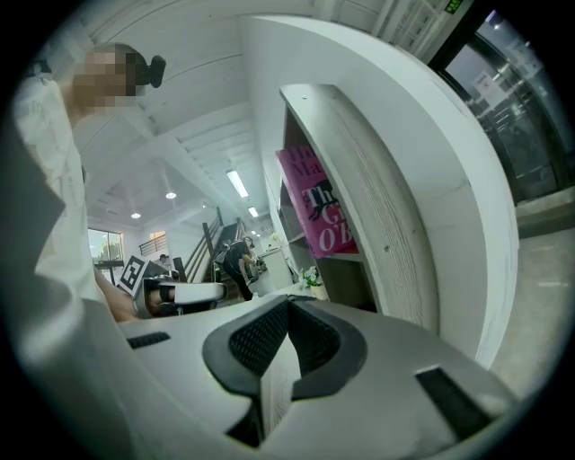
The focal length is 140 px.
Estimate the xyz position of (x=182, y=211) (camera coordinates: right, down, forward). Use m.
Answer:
(-2.677, -0.402, 2.943)

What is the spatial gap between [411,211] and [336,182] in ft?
0.425

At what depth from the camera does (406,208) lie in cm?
16.3

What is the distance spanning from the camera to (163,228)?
2750mm

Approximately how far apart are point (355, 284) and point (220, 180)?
10.155 ft

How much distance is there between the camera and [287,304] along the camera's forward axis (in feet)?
0.322

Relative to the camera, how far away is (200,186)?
7.731ft

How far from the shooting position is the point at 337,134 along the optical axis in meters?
0.175

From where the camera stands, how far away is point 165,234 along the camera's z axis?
2808mm

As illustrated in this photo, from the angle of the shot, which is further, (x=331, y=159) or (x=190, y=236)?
(x=190, y=236)

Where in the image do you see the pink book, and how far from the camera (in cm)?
(319, 202), 25.7 cm

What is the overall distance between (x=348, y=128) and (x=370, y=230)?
167 mm

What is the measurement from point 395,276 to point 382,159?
0.174 m

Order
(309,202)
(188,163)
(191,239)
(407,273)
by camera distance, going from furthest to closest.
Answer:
(191,239)
(188,163)
(309,202)
(407,273)

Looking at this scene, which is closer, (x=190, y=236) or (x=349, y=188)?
(x=349, y=188)

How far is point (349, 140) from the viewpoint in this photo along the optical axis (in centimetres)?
17.5

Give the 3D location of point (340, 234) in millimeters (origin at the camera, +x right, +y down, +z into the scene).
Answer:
(100, 13, 249)

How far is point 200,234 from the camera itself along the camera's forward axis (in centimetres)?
411.2
